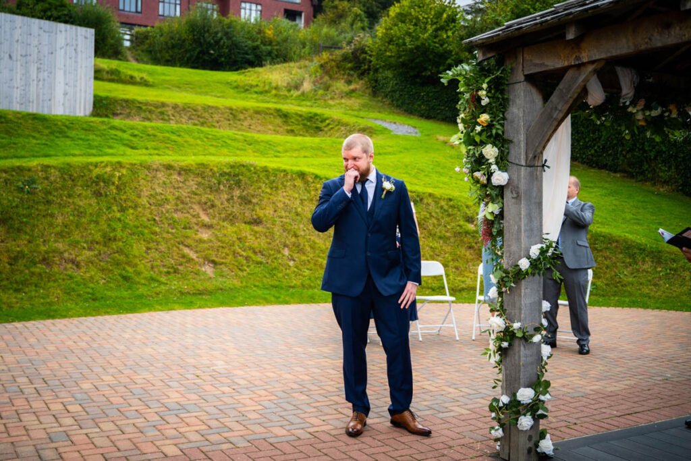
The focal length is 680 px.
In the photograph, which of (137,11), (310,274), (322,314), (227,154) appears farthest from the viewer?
(137,11)

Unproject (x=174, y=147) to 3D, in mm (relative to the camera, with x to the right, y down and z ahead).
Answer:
(-4707, -2284, 18594)

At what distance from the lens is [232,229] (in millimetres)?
15070

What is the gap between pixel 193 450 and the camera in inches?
198

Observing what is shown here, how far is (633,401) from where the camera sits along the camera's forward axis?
21.6 ft

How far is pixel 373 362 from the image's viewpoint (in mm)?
8188

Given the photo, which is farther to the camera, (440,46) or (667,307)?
(440,46)

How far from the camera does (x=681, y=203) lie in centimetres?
2138

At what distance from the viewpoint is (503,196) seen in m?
5.14

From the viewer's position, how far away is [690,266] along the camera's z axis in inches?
620

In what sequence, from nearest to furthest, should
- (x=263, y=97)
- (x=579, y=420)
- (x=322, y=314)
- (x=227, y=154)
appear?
1. (x=579, y=420)
2. (x=322, y=314)
3. (x=227, y=154)
4. (x=263, y=97)

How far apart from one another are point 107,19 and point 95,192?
30296 mm

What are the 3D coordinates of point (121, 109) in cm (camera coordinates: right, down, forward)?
(-751, -407, 2262)

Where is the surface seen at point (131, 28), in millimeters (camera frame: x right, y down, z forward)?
(-17235, -16282, 54531)

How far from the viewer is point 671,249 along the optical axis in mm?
16547

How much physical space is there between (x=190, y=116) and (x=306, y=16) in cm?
4061

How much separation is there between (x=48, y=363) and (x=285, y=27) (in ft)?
134

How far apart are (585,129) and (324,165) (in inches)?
480

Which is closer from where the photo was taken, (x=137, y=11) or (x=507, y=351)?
(x=507, y=351)

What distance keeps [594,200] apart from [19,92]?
55.5ft

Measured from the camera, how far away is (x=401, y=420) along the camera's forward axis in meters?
5.55

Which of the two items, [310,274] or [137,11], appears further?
[137,11]

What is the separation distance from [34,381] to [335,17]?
1929 inches
